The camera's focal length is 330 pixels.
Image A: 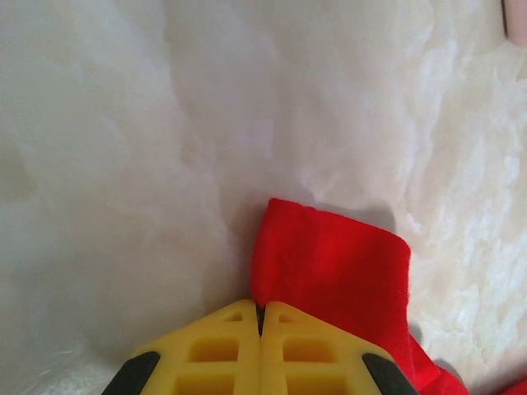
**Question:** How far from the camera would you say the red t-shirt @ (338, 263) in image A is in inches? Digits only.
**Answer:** 4.3

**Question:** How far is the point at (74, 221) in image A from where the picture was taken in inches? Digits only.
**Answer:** 2.7

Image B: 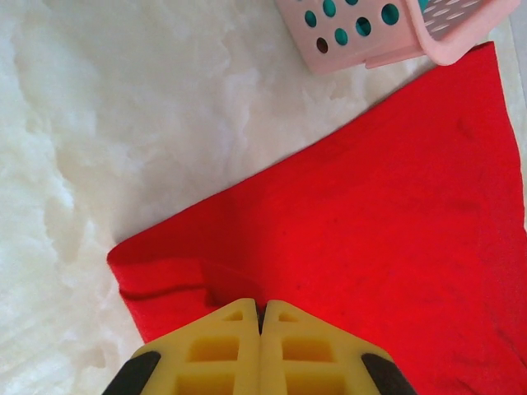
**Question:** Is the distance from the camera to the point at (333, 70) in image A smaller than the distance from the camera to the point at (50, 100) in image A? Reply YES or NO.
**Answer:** NO

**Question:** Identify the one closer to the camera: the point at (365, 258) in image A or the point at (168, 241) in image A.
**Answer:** point at (168, 241) in image A

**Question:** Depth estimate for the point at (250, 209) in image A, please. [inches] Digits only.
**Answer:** 3.6

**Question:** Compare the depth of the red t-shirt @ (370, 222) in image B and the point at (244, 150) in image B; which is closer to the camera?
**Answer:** point at (244, 150) in image B

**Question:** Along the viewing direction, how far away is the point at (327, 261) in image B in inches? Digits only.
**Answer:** 8.8

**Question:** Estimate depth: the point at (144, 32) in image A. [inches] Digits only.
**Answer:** 2.6

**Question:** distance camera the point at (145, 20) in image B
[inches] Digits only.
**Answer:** 6.0

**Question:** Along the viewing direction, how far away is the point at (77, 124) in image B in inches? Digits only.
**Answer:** 5.6

